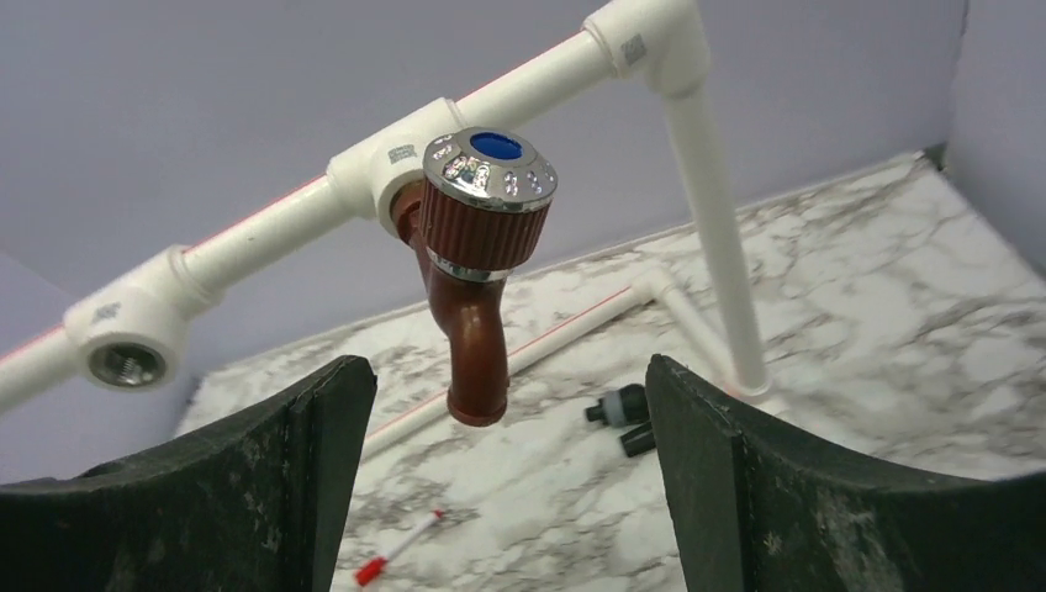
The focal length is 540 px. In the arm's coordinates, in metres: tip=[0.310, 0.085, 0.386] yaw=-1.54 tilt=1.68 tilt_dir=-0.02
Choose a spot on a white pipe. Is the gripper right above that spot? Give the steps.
White pipe: pixel (568, 68)
Going straight down, the gripper lands: below the image
Gap right in the image ≈ 0.034 m
Gap up in the image ≈ 0.149 m
Image right, in the arm's axes = (cos(yaw), sin(yaw)) = (cos(-1.54), sin(-1.54)) = (0.031, -1.000)
Image up, in the arm's axes = (-sin(yaw), cos(yaw)) = (1.000, 0.031)
Move = gap right × image right + gap up × image up = 0.034 × (0.031, -1.000) + 0.149 × (1.000, 0.031) = (0.150, -0.029) m
Goal = tip + move = (0.310, 0.085) + (0.150, -0.029) = (0.460, 0.056) m
Distance to move = √(0.150² + (-0.029)²) = 0.153 m
Lined up (within 0.02 m)? 0.153 ≥ 0.02, so no
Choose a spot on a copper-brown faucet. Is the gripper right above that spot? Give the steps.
Copper-brown faucet: pixel (470, 212)
Going straight down, the gripper lands: below the image
Gap right in the image ≈ 0.007 m
Gap up in the image ≈ 0.021 m
Image right, in the arm's axes = (cos(yaw), sin(yaw)) = (cos(-1.54), sin(-1.54)) = (0.031, -1.000)
Image up, in the arm's axes = (-sin(yaw), cos(yaw)) = (1.000, 0.031)
Move = gap right × image right + gap up × image up = 0.007 × (0.031, -1.000) + 0.021 × (1.000, 0.031) = (0.021, -0.006) m
Goal = tip + move = (0.310, 0.085) + (0.021, -0.006) = (0.331, 0.079) m
Distance to move = √(0.021² + (-0.006)²) = 0.022 m
Lined up (within 0.02 m)? 0.022 ≥ 0.02, so no
